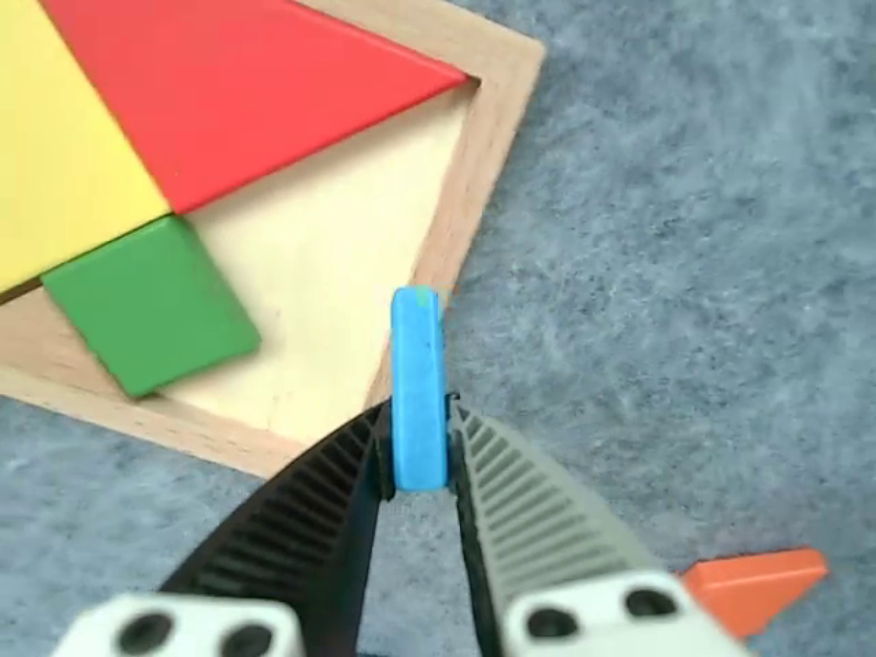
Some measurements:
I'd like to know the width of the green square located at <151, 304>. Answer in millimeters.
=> 36 mm
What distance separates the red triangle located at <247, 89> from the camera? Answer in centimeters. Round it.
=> 12 cm
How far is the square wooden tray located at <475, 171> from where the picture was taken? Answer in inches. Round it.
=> 5 in
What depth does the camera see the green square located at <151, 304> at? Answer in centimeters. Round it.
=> 14 cm
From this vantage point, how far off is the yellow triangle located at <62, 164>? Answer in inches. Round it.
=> 5 in
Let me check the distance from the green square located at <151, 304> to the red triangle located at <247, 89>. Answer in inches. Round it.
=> 2 in
